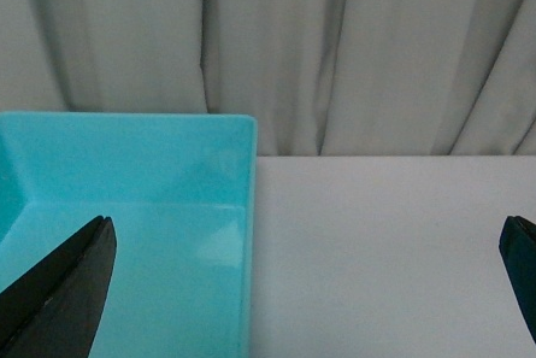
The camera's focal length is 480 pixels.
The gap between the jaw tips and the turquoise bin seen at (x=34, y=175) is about 17 in.
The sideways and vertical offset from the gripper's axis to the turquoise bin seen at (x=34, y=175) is 9 in to the left and 8 in down.
